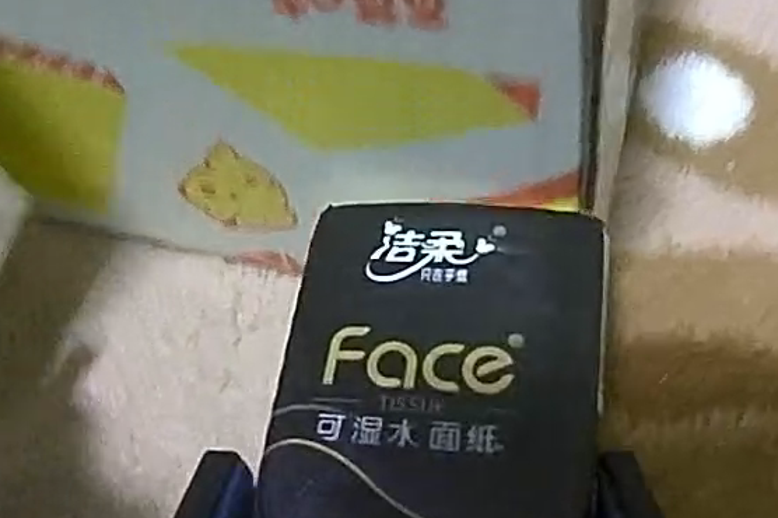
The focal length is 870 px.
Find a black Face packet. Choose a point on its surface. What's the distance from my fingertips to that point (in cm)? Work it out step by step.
Where the fingertips would meet: pixel (425, 490), depth ≈ 12.9 cm
Black Face packet: pixel (424, 471), depth ≈ 11.1 cm
Forward = object depth - fingertip depth = 11.1 - 12.9 = -1.8 cm
Right of the fingertips ≈ 0.0 cm
Down from the fingertips ≈ -0.8 cm
Straight-line distance = √(forward² + right² + down²) = √((-1.8)² + 0.0² + (-0.8)²) = 2.0 cm
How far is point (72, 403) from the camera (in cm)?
16.8
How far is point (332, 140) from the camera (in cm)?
13.2
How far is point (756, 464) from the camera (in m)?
0.141
